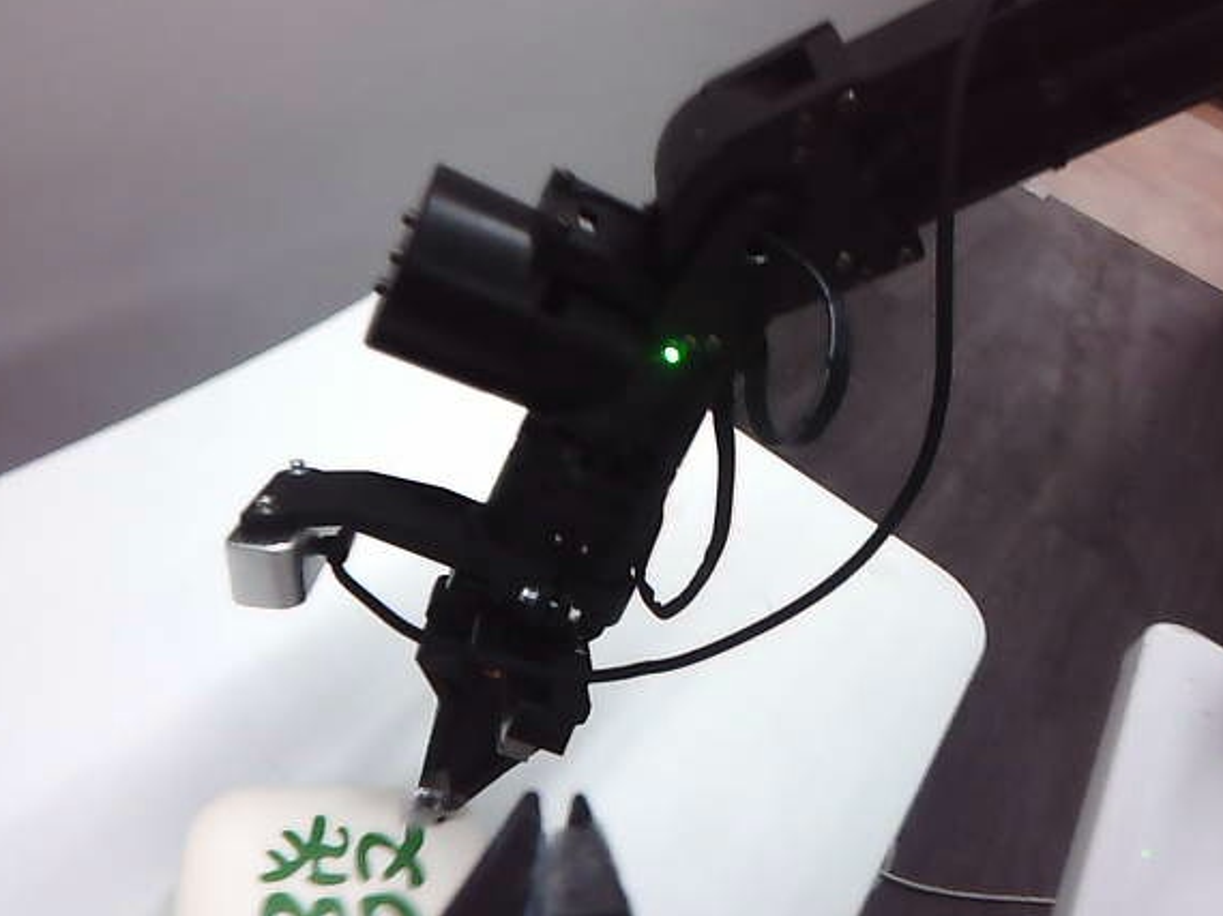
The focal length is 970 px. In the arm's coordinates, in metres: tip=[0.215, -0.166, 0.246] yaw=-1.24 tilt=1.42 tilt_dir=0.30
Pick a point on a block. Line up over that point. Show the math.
Block: pixel (305, 884)
Spot straight below the gripper: below the picture
Offset right in the picture ~ -0.057 m
Offset up in the picture ~ 0.141 m
Picture right, in the arm's axes = (cos(yaw), sin(yaw)) = (cos(-1.24), sin(-1.24)) = (0.325, -0.946)
Picture up, in the arm's axes = (-sin(yaw), cos(yaw)) = (0.946, 0.325)
Move = offset right * picture right + offset up * picture up = -0.057 * (0.325, -0.946) + 0.141 * (0.946, 0.325) = (0.115, 0.100) m
Goal = tip + move = (0.215, -0.166) + (0.115, 0.100) = (0.330, -0.066) m
Length of the move = sqrt(0.115**2 + 0.100**2) = 0.152 m
Lined up to begin with (within 0.02 m)? 0.152 >= 0.02, so no
